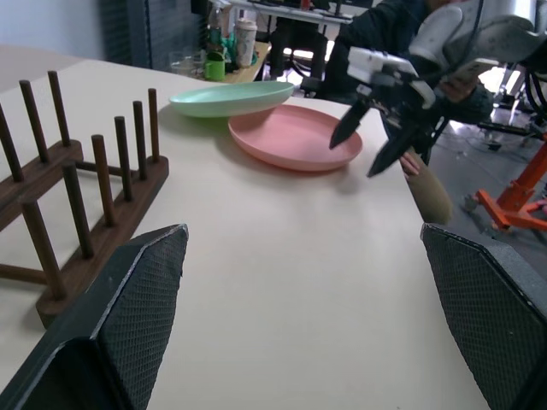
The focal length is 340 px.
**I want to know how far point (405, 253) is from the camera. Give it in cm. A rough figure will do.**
Its depth is about 33 cm.

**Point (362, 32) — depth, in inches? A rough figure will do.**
Point (362, 32) sits about 38 in away.

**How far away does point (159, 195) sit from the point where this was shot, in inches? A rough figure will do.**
Estimated at 14 in.

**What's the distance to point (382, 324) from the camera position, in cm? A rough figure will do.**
It's about 26 cm away.

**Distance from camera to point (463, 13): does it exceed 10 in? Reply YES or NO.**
YES

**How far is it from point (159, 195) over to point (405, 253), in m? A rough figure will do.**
roughly 0.26 m

